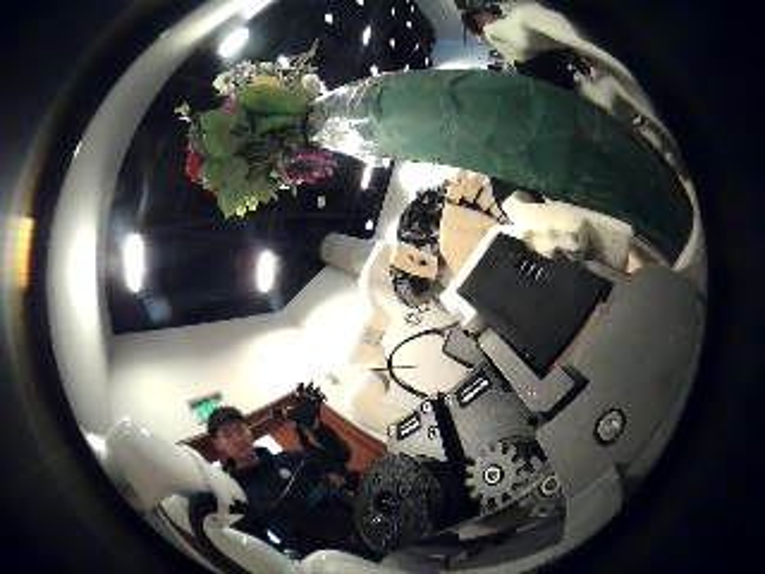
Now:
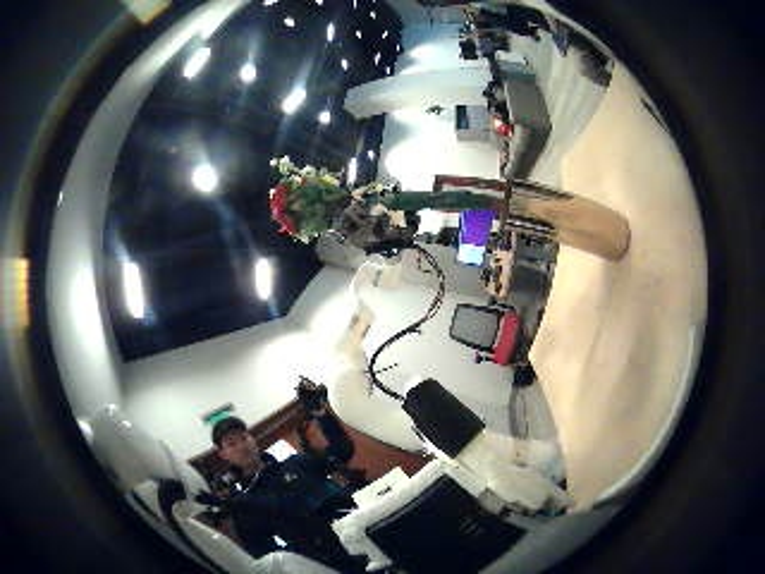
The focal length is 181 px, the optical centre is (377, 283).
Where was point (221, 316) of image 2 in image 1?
[218, 303]
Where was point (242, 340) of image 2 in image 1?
[238, 329]
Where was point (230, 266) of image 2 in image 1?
[233, 254]
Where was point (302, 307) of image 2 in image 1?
[300, 304]
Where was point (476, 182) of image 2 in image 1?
hidden
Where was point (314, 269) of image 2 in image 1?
[316, 268]
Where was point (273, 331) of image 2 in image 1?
[270, 323]
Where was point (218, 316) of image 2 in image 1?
[215, 302]
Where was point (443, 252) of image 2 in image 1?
hidden
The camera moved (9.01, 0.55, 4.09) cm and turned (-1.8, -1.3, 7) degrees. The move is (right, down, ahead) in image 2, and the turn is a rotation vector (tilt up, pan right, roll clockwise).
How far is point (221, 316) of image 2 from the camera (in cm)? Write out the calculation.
Same point in image 1: (218, 303)
Lens distortion: too large to triangulate
Estimated depth ≈ 231.6 cm
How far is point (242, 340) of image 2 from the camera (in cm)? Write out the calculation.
Same point in image 1: (238, 329)
Lens distortion: too large to triangulate
Estimated depth ≈ 224.1 cm
